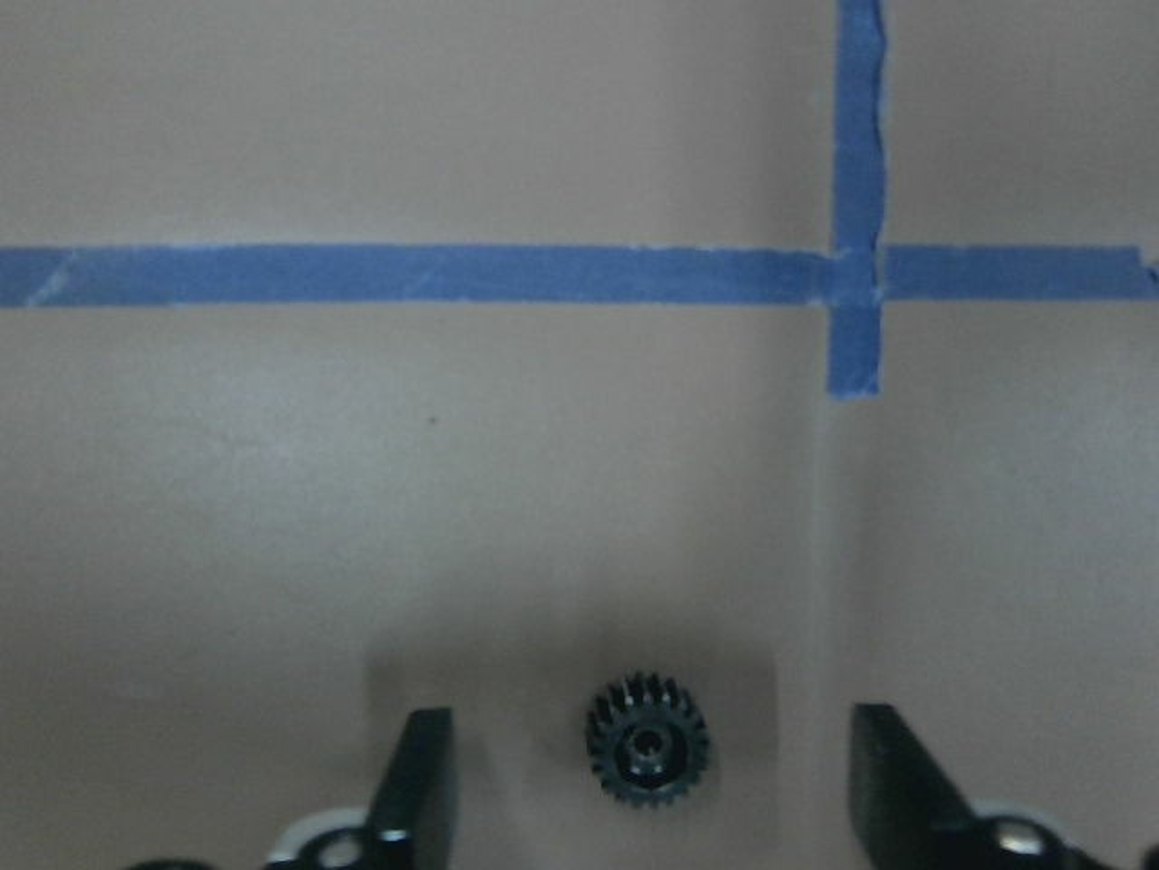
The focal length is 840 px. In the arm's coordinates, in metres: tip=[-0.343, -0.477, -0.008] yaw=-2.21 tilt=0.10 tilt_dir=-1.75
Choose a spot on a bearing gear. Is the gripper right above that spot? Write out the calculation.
Bearing gear: pixel (645, 725)
Where the gripper would land: (649, 739)
Gap right in the picture: about -0.001 m
Gap up in the picture: about 0.005 m
Picture right, in the arm's axes = (cos(yaw), sin(yaw)) = (cos(-2.21), sin(-2.21)) = (-0.597, -0.803)
Picture up, in the arm's axes = (-sin(yaw), cos(yaw)) = (0.803, -0.597)
Move = gap right * picture right + gap up * picture up = -0.001 * (-0.597, -0.803) + 0.005 * (0.803, -0.597) = (0.005, -0.002) m
Target = tip + move = (-0.343, -0.477) + (0.005, -0.002) = (-0.338, -0.479) m
Distance to move = sqrt(0.005^2 + (-0.002)^2) = 0.005 m
Lined up (within 0.02 m)? 0.005 < 0.02, so yes
